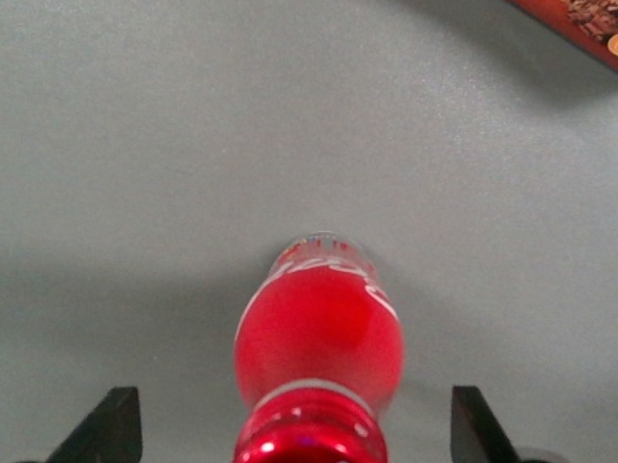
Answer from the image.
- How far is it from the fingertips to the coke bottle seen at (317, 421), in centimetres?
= 6.7
